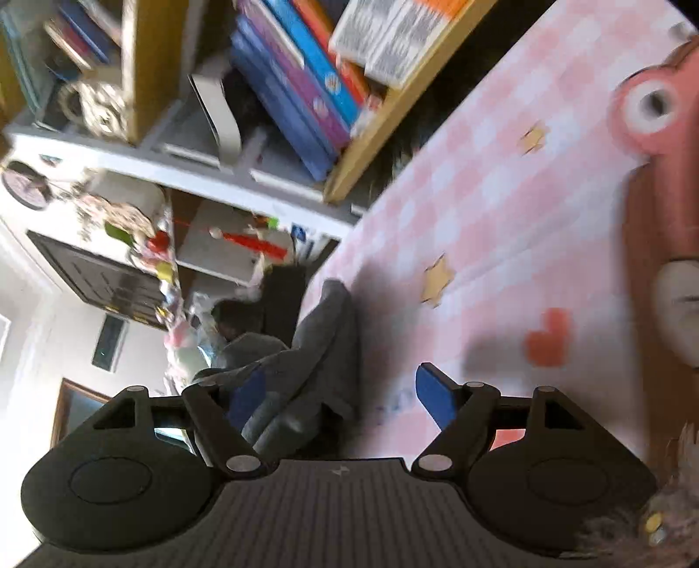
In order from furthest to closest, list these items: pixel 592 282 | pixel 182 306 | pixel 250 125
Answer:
pixel 182 306 > pixel 250 125 > pixel 592 282

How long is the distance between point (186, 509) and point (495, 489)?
0.053 metres

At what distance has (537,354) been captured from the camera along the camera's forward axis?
0.113m

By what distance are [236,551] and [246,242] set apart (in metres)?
0.536

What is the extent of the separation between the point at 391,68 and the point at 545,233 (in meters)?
0.209

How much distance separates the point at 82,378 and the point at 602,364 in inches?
117.22

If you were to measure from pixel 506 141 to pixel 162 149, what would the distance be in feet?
1.323

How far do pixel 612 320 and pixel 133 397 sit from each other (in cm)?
15.3

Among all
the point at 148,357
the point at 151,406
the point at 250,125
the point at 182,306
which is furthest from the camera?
the point at 148,357

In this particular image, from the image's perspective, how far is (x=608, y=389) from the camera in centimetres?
7.7

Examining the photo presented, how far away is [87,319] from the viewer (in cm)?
214.1

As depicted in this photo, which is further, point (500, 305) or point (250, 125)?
point (250, 125)

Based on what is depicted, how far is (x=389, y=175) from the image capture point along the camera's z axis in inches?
15.59

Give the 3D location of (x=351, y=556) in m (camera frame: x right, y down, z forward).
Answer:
(0.002, 0.037, 0.035)

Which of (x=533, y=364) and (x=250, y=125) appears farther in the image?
(x=250, y=125)

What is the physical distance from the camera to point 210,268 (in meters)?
0.754

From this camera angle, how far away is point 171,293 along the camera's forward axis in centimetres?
91.5

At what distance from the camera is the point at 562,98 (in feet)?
0.391

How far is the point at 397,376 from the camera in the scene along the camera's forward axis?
21.3cm

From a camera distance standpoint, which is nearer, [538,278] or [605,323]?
[605,323]

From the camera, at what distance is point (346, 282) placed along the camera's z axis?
37.5 cm

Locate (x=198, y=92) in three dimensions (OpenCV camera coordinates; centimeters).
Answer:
(-15.6, -22.2, 29.2)

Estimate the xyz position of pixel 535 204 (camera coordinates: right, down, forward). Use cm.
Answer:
(9.6, -4.2, 13.4)
